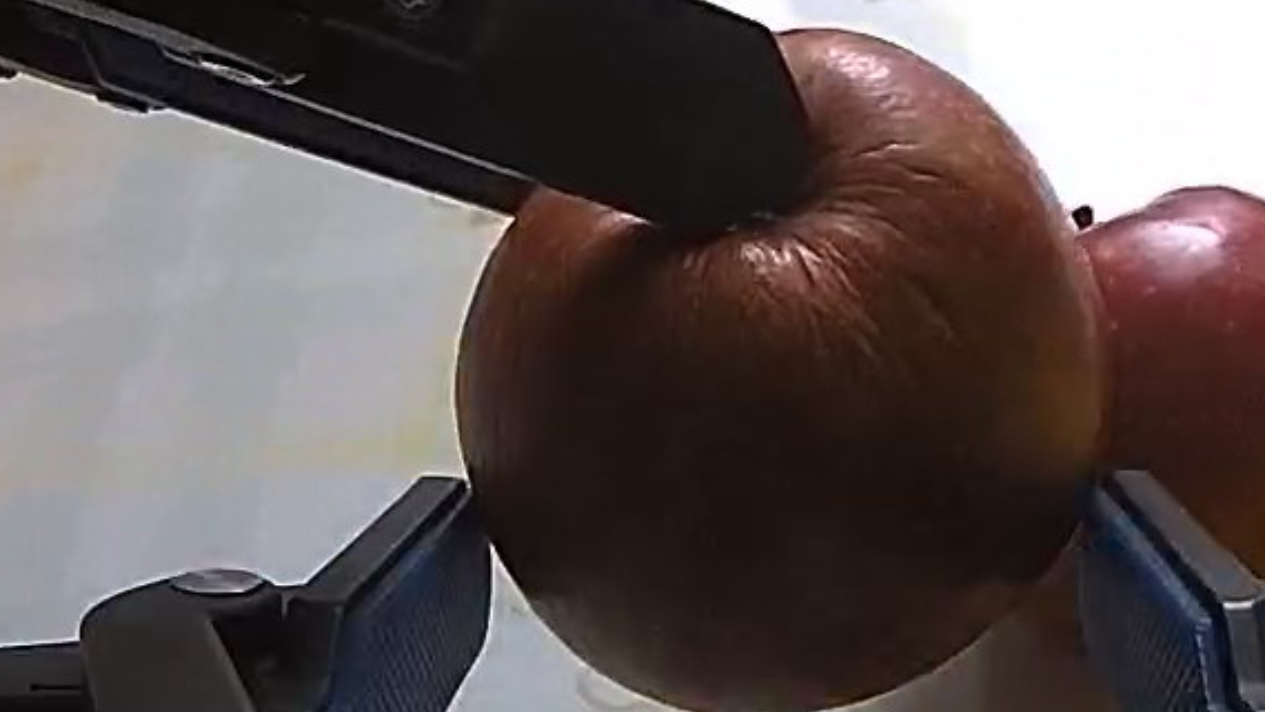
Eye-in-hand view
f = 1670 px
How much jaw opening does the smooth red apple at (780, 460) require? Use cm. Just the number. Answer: 5.4
